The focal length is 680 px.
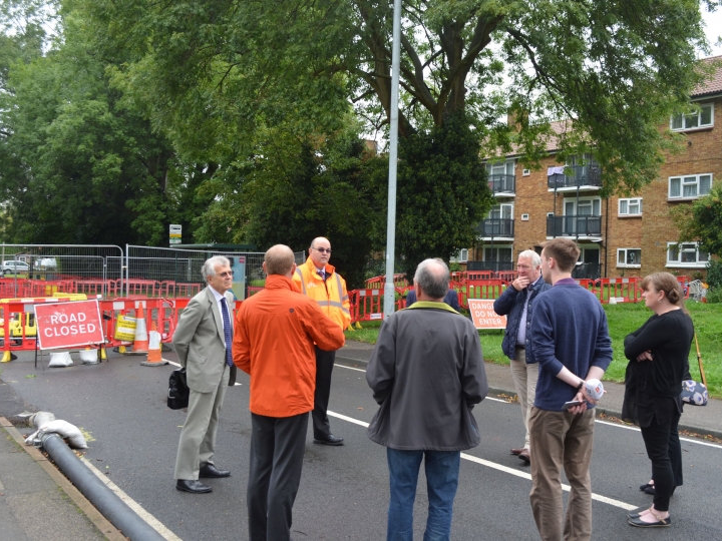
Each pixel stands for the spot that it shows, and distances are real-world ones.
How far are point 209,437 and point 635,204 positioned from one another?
33.8 metres

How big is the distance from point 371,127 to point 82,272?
10.8m

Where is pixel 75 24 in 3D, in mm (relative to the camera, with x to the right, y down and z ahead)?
(-13653, -11784, 32529)

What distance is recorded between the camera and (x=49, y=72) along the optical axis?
35.2m

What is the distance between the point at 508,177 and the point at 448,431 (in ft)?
135

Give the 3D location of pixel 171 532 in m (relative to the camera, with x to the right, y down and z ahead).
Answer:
(-1.30, 1.81, 4.68)

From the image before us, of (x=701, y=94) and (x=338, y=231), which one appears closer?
(x=338, y=231)

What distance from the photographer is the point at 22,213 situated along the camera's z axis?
129 feet

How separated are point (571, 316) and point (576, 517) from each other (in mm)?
1238

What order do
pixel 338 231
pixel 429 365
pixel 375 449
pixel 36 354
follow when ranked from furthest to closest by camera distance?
pixel 338 231 > pixel 36 354 > pixel 375 449 > pixel 429 365

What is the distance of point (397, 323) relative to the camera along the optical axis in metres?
3.77

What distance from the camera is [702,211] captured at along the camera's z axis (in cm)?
1363

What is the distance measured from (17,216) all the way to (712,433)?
40.4 metres

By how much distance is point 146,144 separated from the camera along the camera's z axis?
34818 mm

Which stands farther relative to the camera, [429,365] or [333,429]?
[333,429]

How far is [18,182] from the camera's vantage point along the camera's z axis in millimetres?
38110

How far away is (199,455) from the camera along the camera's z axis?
18.7 feet

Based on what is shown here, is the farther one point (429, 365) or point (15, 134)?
point (15, 134)

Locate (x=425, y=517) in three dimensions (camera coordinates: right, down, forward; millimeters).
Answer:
(479, 1828, 5004)

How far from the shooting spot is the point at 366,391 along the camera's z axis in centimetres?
1036

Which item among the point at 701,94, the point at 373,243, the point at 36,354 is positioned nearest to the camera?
the point at 36,354

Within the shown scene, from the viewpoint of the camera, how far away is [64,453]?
20.2ft

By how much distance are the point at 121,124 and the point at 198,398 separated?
102 ft
